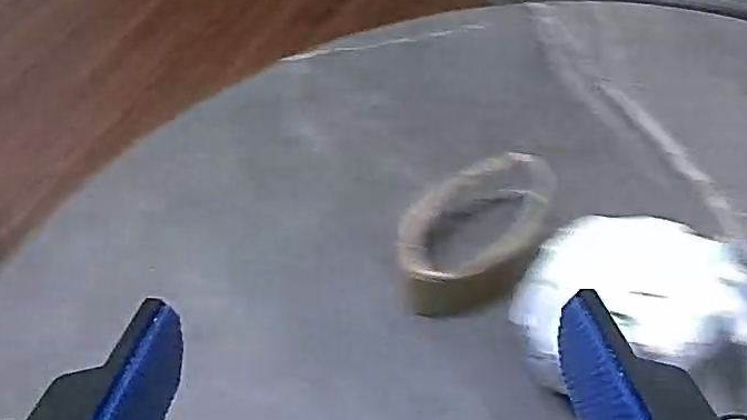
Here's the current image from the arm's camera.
Prompt: Once the photo is flipped top to bottom, which side of the frame holds the crumpled white wrapper, right or left?
1. right
2. left
Response: 1.

Prompt: Placing cropped thumbnails of the crumpled white wrapper and the brown tape-roll core side by side in their original left-to-right order, which would be at the left end, the brown tape-roll core or the crumpled white wrapper?
1. the brown tape-roll core
2. the crumpled white wrapper
Response: 1.

